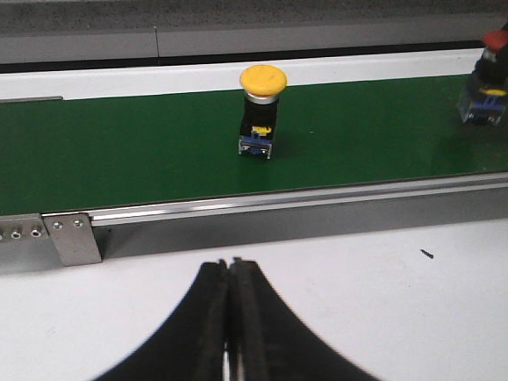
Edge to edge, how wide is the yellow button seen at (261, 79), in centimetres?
around 3 cm
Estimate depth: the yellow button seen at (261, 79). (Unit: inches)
around 13 in
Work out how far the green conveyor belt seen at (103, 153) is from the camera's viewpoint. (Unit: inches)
around 15 in
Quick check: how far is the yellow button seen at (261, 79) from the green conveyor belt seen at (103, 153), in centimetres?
around 16 cm
